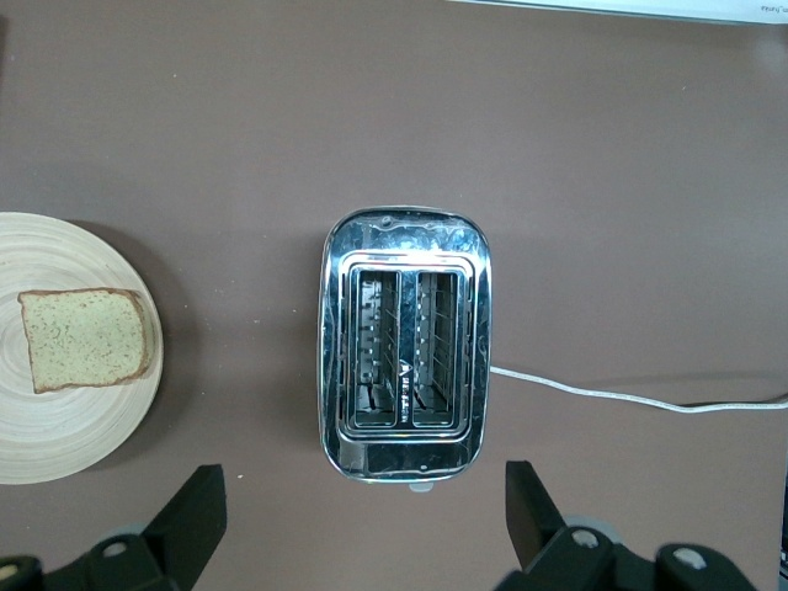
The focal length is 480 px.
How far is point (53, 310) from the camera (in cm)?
54.3
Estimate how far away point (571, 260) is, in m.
0.618
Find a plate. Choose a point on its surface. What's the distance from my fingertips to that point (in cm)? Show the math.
Where the fingertips would meet: pixel (365, 470), depth ~ 16.4 cm
Plate: pixel (56, 434), depth ~ 55.1 cm
Ahead = object depth - fingertip depth = 55.1 - 16.4 = 38.7 cm
Right of the fingertips ~ -38.8 cm
Down from the fingertips ~ 10.0 cm
Total distance = sqrt(ahead**2 + right**2 + down**2) = sqrt(38.7**2 + (-38.8)**2 + 10.0**2) = 55.7 cm
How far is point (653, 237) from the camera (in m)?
0.627
